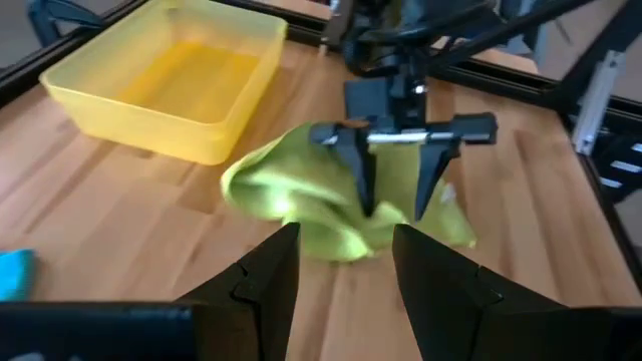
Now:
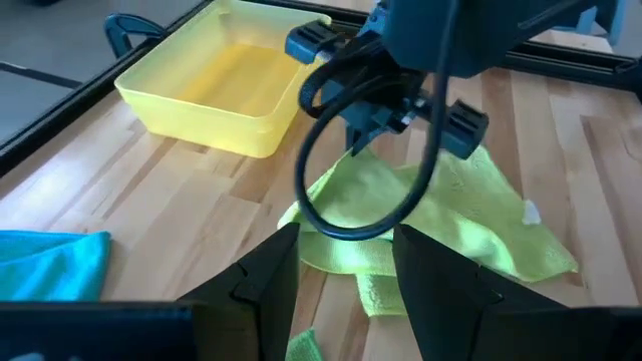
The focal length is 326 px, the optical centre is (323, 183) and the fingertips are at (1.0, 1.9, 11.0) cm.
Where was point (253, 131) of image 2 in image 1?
[203, 138]
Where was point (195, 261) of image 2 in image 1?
[138, 278]
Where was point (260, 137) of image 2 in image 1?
[211, 144]
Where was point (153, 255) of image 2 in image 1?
[89, 273]
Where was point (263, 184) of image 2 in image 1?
[214, 193]
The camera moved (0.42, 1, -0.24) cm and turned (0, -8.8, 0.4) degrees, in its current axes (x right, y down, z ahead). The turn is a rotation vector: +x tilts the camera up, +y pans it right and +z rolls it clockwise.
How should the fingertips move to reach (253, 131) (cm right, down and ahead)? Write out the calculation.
Same point in image 1: (203, 138)
Lens distortion: small, but there's too little parallax to triangulate reliably
Estimated depth ≈ 34.4 cm
Right of the camera = (x − centre x) × depth / focal length = (253 − 323) × 34.4 / 326 = -7.4 cm
Down from the camera = (y − centre y) × depth / focal length = (131 − 183) × 34.4 / 326 = -5.5 cm
From the fingertips = (right, down, depth) − fingertips = (-7.4, -5.5, 34.4) − (1.0, 1.9, 11.0) = (-8.4, -7.4, 23.4) cm
Between the fingers? no
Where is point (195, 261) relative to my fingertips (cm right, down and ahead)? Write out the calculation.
Same point in image 1: (138, 278)
Lens distortion: small, but there's too little parallax to triangulate reliably
Estimated depth ≈ 29.1 cm
Right of the camera = (x − centre x) × depth / focal length = (195 − 323) × 29.1 / 326 = -11.4 cm
Down from the camera = (y − centre y) × depth / focal length = (261 − 183) × 29.1 / 326 = 7.0 cm
From the fingertips = (right, down, depth) − fingertips = (-11.4, 7.0, 29.1) − (1.0, 1.9, 11.0) = (-12.4, 5.1, 18.1) cm
Between the fingers? no
